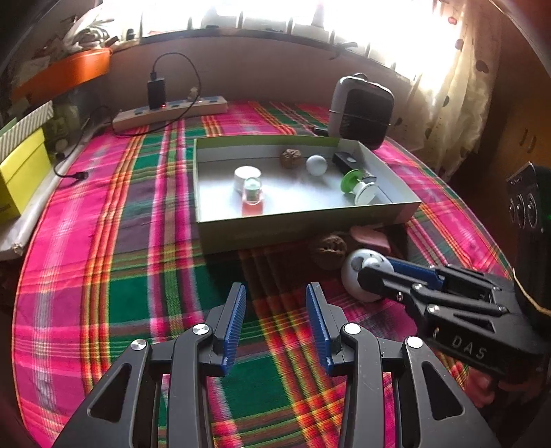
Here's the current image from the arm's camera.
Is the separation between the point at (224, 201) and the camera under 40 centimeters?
yes
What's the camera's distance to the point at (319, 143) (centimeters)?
I'd say 27.6 centimeters.
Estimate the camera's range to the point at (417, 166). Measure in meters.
It's about 0.388 meters away.
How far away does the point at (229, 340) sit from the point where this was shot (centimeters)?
Estimated at 7.5 centimeters.
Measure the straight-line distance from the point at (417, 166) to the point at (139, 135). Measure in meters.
Around 0.580 meters, point to point.
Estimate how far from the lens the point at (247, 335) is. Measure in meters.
About 0.127 meters.
